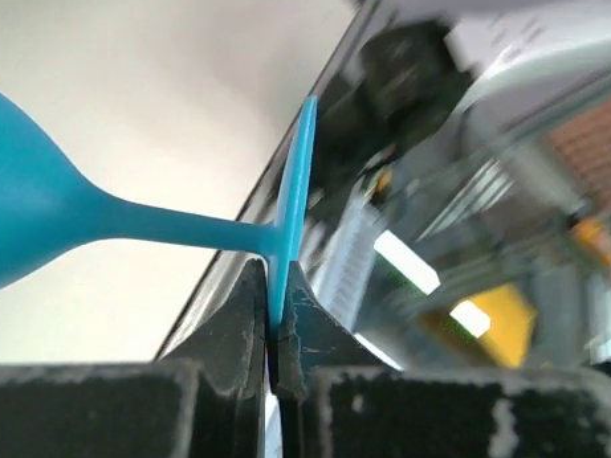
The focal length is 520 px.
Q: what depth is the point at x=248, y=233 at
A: Roughly 13.4 centimeters.
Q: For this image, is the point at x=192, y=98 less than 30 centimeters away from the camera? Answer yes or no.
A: no
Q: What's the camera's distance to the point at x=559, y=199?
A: I'd estimate 81.3 centimeters.
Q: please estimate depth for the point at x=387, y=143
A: About 44.8 centimeters from the camera.
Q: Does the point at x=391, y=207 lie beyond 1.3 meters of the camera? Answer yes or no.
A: no
